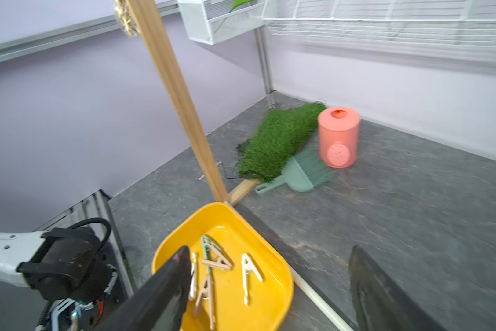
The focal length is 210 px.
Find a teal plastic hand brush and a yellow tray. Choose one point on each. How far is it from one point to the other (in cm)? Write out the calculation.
Teal plastic hand brush: pixel (306, 172), depth ~ 53.9 cm
Yellow tray: pixel (216, 220), depth ~ 46.0 cm
Offset in the image plane ~ 23.4 cm
Depth offset = 53.9 - 46.0 = 7.9 cm
Straight-line distance = sqrt(offset in the image plane**2 + depth offset**2) = sqrt(23.4**2 + 7.9**2) = 24.7 cm
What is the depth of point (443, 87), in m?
0.487
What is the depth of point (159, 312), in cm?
7.0
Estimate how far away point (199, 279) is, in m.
0.390
